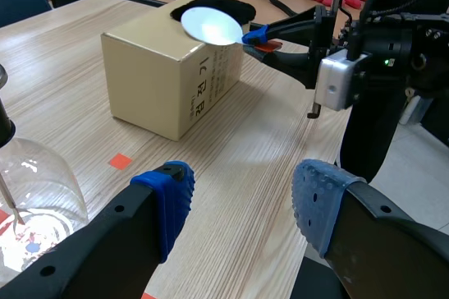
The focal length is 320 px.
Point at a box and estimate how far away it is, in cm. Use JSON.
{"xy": [170, 74], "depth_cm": 30.8}
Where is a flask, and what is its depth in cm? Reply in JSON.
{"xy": [13, 204], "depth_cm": 18.7}
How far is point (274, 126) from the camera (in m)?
0.39
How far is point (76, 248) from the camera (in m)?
0.08
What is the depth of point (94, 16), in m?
0.60
